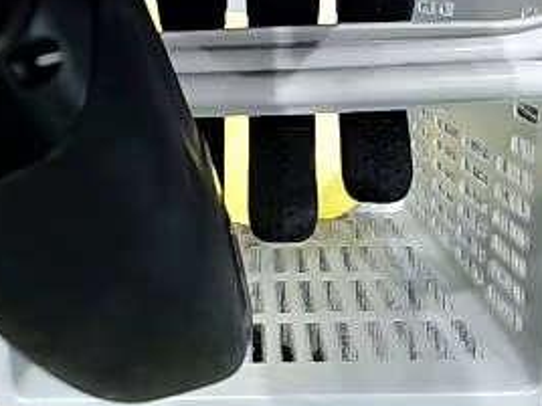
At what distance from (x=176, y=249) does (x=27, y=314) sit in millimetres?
20

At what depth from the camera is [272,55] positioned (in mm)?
97

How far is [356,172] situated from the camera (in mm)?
148

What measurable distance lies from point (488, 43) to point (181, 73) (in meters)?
0.050

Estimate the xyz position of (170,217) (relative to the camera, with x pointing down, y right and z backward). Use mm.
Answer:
(2, -13, -78)

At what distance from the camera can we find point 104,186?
0.066m

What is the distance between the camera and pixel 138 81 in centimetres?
6.6

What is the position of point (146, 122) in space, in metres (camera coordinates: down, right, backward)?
(-0.009, -0.014, -0.069)

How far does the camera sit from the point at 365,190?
154mm

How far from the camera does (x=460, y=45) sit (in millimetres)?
96

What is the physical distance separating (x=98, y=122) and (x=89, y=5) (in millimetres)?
12

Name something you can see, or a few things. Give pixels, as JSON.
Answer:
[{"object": "yellow vegetable", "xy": [241, 166]}]

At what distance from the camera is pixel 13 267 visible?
0.219 ft

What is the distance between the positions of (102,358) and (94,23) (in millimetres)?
52

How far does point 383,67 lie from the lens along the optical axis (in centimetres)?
9.6
